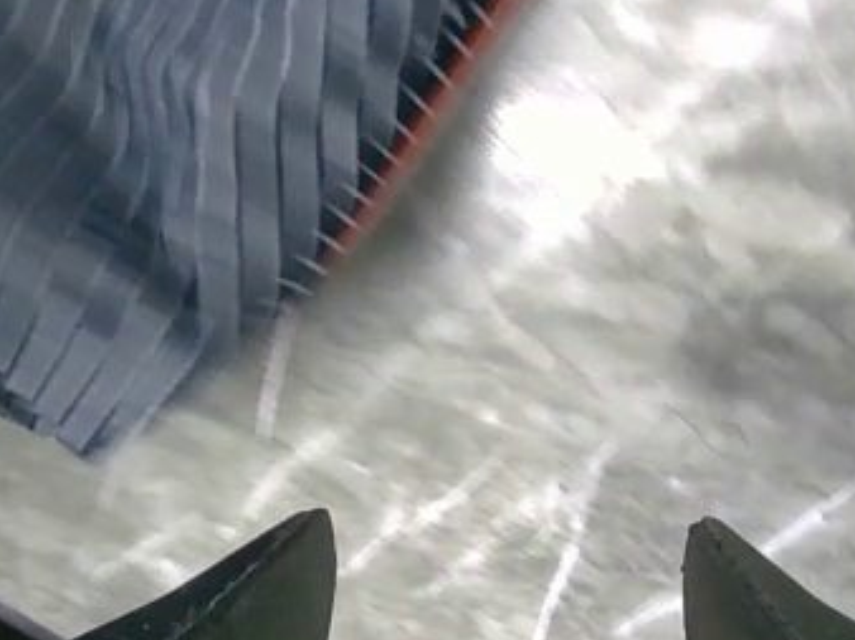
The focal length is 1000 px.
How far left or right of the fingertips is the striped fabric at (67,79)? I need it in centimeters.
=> Left: 9.1 cm.
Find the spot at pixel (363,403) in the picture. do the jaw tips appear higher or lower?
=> Lower.
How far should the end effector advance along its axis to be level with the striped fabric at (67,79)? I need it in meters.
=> About 0.097 m.
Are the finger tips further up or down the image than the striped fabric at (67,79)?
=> Down.
